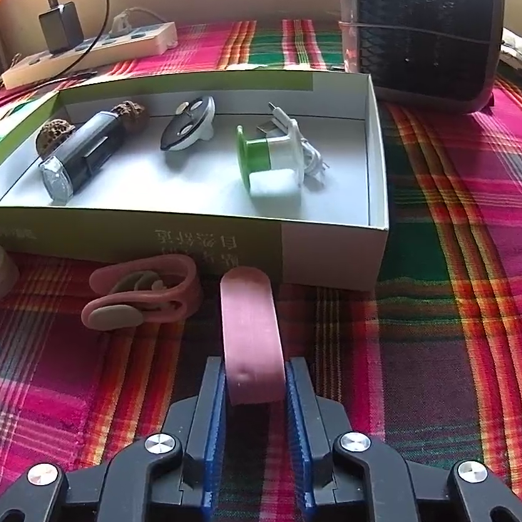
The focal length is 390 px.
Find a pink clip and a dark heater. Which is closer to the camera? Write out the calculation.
Pink clip: at (134, 291), depth ≈ 14.0 cm
Dark heater: at (422, 3), depth ≈ 18.7 cm
Depths: 14.0 < 18.7
Closer to the camera: pink clip
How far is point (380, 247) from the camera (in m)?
0.13
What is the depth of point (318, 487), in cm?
7.0
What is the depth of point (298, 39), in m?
0.39
